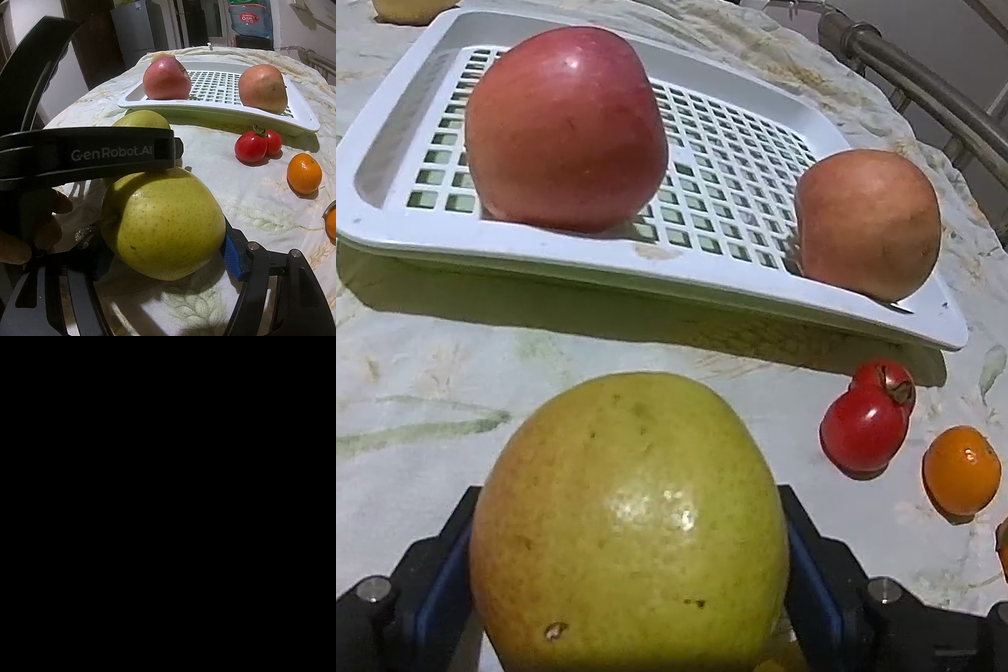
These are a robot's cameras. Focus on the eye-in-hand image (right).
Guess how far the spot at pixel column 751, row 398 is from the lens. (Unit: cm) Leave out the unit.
17.5

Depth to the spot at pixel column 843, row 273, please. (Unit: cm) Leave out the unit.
19.6

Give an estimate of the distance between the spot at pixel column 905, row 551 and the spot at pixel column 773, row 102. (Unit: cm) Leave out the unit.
33.8

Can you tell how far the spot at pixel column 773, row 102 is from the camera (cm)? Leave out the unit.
35.6

